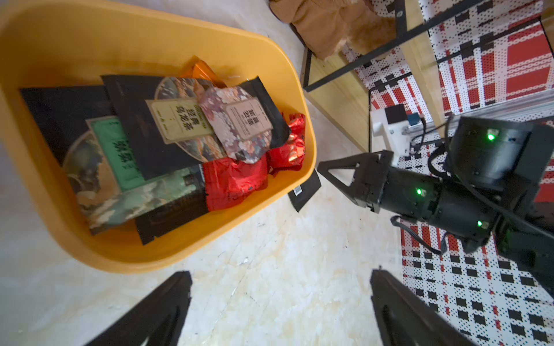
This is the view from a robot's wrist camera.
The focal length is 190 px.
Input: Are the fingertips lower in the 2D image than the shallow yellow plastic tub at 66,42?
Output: yes
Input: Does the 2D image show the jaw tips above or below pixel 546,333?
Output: above
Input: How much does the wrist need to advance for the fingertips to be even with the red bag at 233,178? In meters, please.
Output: 0.102
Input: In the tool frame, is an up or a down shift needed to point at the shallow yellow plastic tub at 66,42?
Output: up
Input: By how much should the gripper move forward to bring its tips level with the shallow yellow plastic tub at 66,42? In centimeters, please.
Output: 9.2
